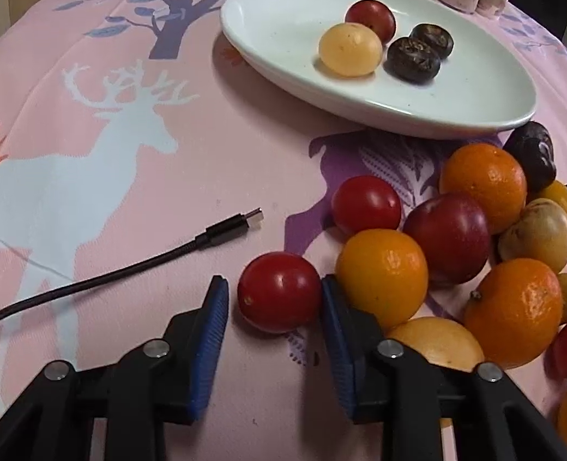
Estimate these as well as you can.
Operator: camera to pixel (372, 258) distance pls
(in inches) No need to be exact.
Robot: 4
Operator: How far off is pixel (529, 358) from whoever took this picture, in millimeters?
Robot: 97
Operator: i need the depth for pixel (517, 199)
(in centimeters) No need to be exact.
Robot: 13
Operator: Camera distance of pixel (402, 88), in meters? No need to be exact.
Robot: 0.21
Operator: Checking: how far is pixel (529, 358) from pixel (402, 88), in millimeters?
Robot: 185
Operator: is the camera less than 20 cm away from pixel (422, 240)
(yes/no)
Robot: yes
